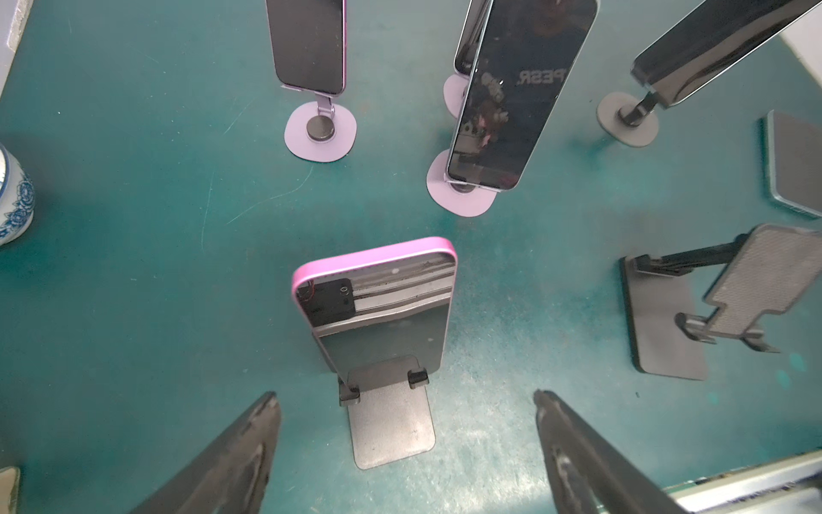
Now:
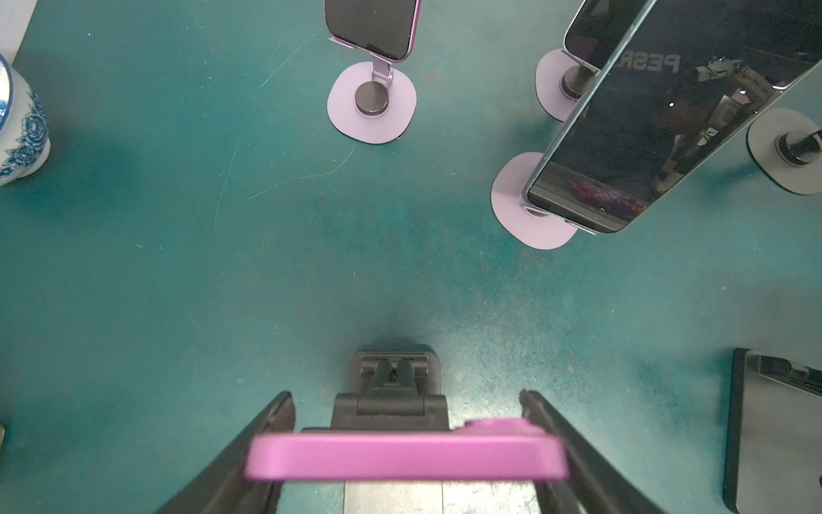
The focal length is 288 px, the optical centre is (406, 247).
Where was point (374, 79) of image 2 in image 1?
[320, 113]
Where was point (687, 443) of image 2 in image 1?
[601, 332]
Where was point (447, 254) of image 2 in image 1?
[401, 234]
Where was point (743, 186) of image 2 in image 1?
[601, 148]
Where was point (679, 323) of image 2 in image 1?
[579, 249]
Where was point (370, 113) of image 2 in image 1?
[321, 139]
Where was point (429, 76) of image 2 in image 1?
[363, 105]
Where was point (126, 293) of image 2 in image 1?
[126, 321]
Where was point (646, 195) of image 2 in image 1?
[522, 155]
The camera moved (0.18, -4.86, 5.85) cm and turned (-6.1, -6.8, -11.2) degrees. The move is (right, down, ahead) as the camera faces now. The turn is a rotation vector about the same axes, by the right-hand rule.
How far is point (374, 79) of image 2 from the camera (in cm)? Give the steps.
Same point in image 1: (320, 113)
Lens distortion: small, but non-square pixels can throw off triangulation
Depth by eye ≈ 27.7 cm
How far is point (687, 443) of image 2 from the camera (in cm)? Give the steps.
Same point in image 1: (601, 332)
Lens distortion: small, but non-square pixels can throw off triangulation
Depth by eye ≈ 21.9 cm
